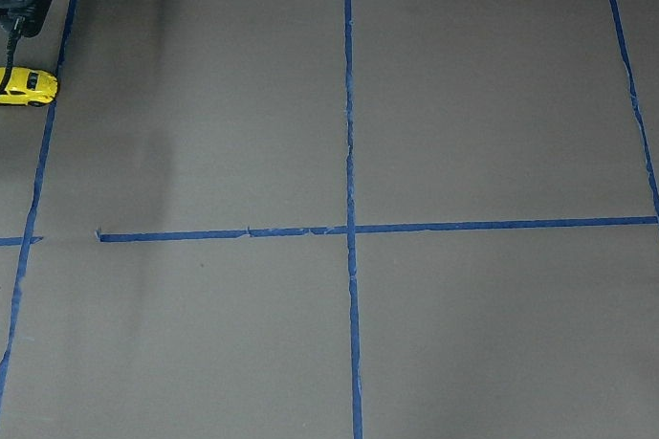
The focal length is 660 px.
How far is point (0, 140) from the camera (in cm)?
86.0
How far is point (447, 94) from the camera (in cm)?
92.0
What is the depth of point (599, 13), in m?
0.984
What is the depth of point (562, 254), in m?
0.833
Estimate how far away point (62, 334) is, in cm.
76.5
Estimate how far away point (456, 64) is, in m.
0.936
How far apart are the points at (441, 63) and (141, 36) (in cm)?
42.5
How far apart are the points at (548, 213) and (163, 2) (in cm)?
62.3
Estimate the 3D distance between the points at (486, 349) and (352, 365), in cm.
15.9
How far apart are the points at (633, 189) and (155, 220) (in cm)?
61.6
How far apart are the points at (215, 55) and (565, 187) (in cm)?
51.2
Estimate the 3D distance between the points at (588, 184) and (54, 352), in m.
0.684
